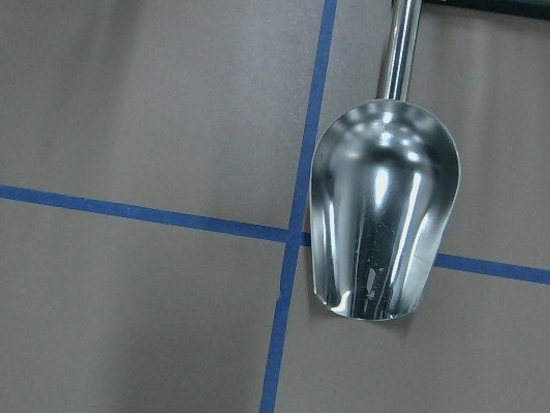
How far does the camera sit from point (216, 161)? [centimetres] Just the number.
35
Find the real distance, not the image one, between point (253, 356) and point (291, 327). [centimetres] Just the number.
3
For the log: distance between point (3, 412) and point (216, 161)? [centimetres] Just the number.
23
